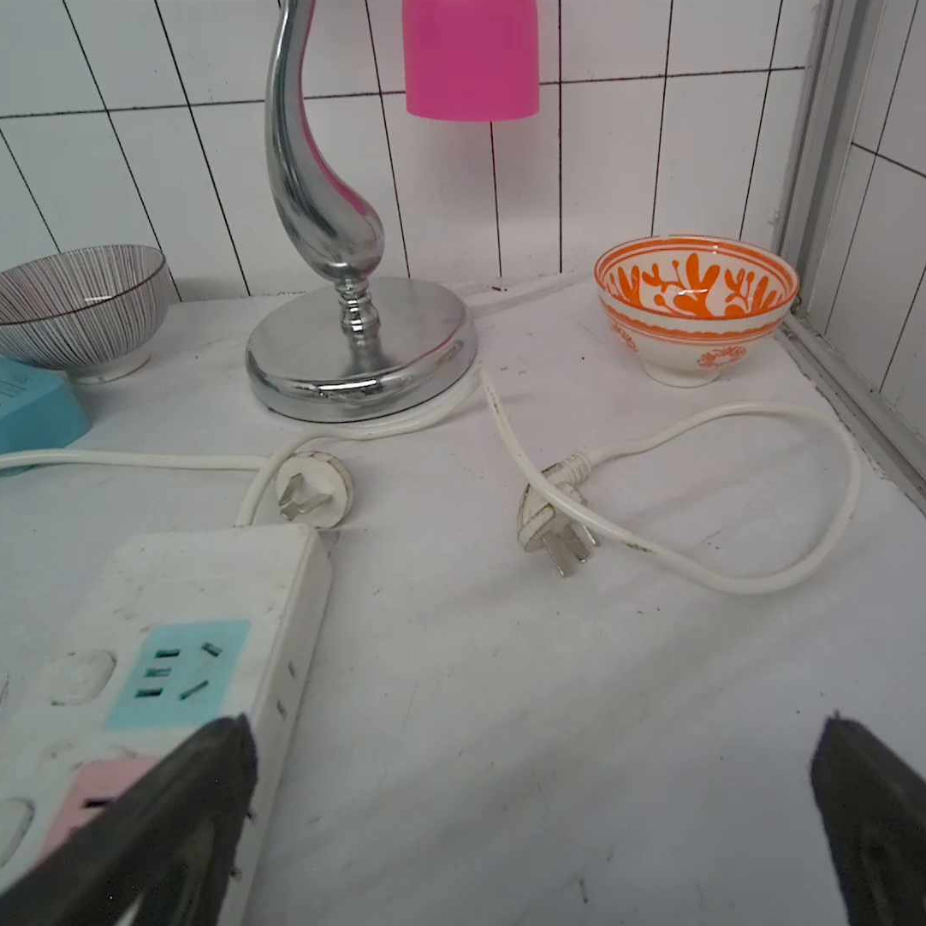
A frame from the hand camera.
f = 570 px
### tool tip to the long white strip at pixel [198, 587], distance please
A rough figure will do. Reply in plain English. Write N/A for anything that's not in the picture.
The Euclidean distance from the gripper fingertips to the long white strip at pixel [198, 587] is 172 mm.

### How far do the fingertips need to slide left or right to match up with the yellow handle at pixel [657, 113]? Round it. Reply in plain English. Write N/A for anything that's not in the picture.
N/A

